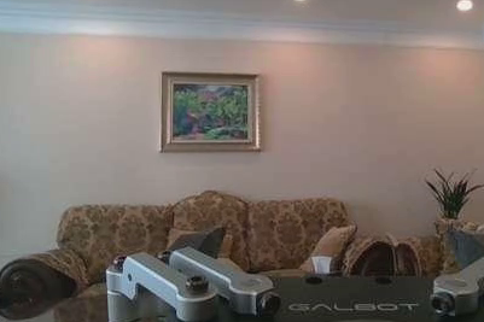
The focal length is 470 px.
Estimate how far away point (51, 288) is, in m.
2.57
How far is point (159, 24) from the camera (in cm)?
386.4
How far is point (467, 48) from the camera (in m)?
4.54
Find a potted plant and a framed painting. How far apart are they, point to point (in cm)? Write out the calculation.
Potted plant: pixel (453, 198), depth ≈ 386.3 cm
Framed painting: pixel (209, 110), depth ≈ 383.8 cm
Difference across the image ≈ 211.3 cm
Depth difference = 386.3 - 383.8 = 2.5 cm
Distance = √(difference across the image² + depth difference²) = √(211.3² + 2.5²) = 211.3 cm
